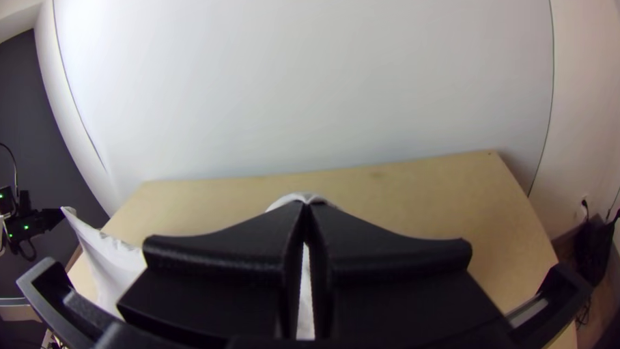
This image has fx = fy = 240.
**Question:** what is distance of the point at (261, 82) to the camera
**Answer:** 51.1 cm.

**Question:** Taking the point at (411, 24) as the reference, how far behind it is the point at (319, 88) in depth?
**Answer:** 12.1 cm.

**Question:** Distance to the point at (120, 215) exceeds distance to the point at (378, 29) by how much?
**Answer:** 25.4 cm.

**Question:** Let me know the depth of the point at (223, 145).
**Answer:** 63.7 cm.

**Question:** distance from camera to the point at (177, 16)?
**Answer:** 42.4 cm.

**Question:** Distance, the point at (378, 29) to the point at (319, 88)?
**Answer:** 18.6 cm.

**Question:** Find the distance between the point at (261, 82) and the point at (411, 24).
**Answer:** 36.3 cm.

